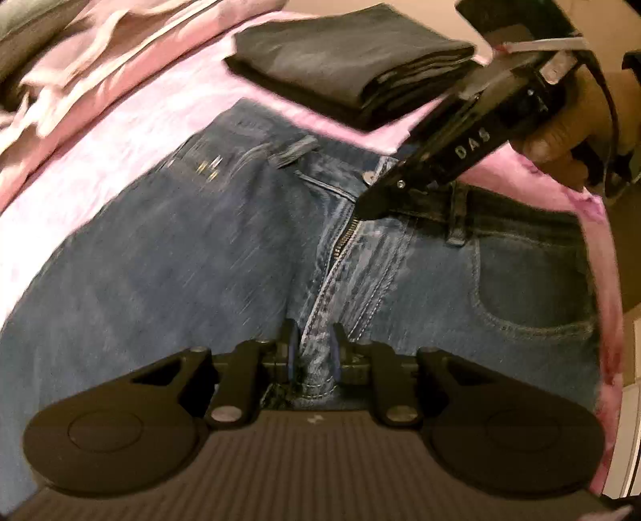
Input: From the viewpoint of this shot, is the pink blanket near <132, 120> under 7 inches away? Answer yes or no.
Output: no
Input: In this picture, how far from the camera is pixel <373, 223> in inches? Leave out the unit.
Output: 8.0
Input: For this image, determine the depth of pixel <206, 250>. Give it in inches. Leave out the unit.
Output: 7.7
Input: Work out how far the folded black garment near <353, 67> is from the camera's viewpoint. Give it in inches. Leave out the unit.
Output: 10.5
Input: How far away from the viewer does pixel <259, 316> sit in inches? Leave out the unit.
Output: 6.8
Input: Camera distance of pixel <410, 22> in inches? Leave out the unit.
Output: 13.5
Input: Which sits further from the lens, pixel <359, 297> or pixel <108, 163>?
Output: pixel <108, 163>
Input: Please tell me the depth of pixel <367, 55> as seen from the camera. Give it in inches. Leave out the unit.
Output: 10.9
